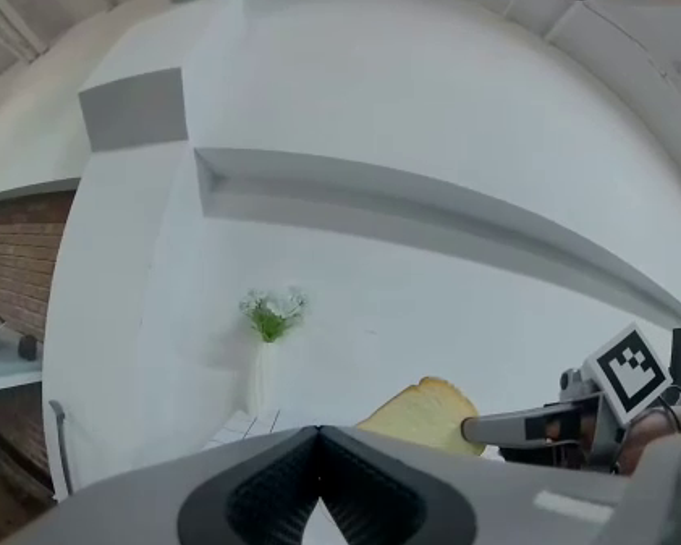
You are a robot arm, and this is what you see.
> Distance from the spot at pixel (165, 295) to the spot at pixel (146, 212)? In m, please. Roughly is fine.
0.23
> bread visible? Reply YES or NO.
YES.
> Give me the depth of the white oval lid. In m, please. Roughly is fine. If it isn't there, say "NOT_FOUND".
NOT_FOUND
